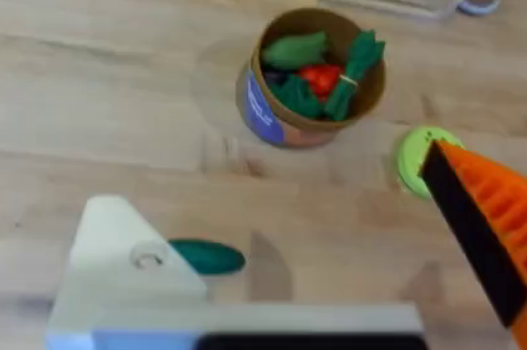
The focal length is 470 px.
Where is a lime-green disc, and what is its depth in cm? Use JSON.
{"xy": [416, 143], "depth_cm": 54.8}
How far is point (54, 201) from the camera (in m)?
0.471
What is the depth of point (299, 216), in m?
0.512
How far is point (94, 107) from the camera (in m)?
0.512
